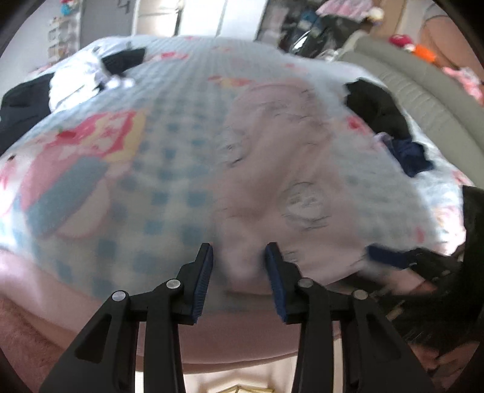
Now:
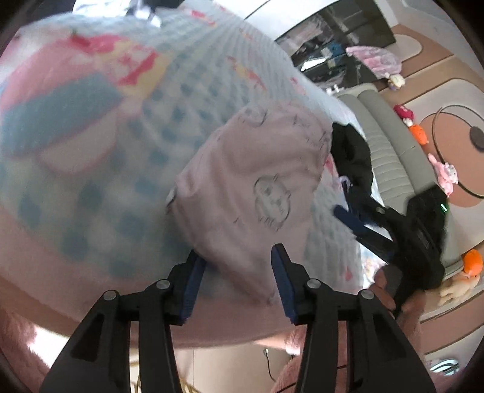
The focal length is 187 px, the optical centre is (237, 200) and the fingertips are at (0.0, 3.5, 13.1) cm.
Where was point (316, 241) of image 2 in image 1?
[368, 213]
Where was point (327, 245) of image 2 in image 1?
[383, 212]
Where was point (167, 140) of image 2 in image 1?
[165, 180]
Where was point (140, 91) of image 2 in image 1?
[127, 152]
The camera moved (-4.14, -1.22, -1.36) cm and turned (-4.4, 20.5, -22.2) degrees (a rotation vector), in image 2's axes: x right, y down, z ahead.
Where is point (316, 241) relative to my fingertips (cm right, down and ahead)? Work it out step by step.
In image 1: (368, 213)
Lens distortion: too large to triangulate
Estimated depth ≈ 23.5 cm
Right of the camera ≈ 10.9 cm
Down from the camera ≈ 5.6 cm
From the fingertips = (right, down, depth) − fingertips = (10.9, 5.6, 23.5) − (0.0, 3.5, 13.1) = (10.9, 2.1, 10.4) cm
Between the fingers? no
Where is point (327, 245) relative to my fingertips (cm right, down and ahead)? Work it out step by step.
In image 1: (383, 212)
Lens distortion: too large to triangulate
Estimated depth ≈ 25.9 cm
Right of the camera ≈ 13.9 cm
Down from the camera ≈ 6.9 cm
From the fingertips = (right, down, depth) − fingertips = (13.9, 6.9, 25.9) − (0.0, 3.5, 13.1) = (13.9, 3.4, 12.8) cm
Between the fingers? no
